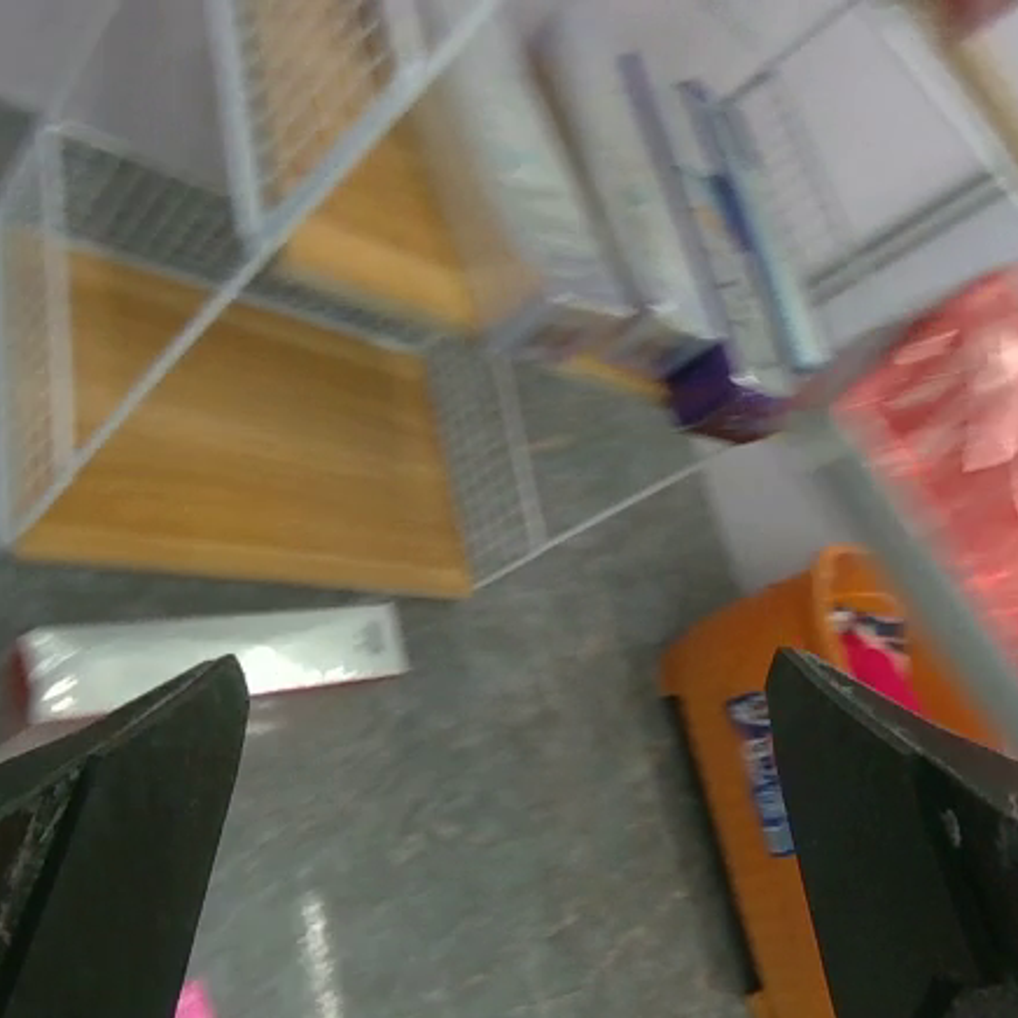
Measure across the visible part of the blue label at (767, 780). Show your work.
True size ≈ 11.7 cm
Opposite edges: (744, 697), (788, 854)
Size in the image = √((788 − 744)² + (854 − 697)²) = 163 px
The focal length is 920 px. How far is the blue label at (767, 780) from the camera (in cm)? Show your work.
Depth = focal length × true size / size in the image = 920 × 11.7 / 163 = 66.0 cm
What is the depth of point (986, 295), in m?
0.222
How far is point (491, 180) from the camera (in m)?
0.318
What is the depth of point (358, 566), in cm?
56.5
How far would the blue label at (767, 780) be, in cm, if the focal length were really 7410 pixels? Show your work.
Depth = focal length × true size / size in the image = 7410 × 11.7 / 163 = 531.9 cm
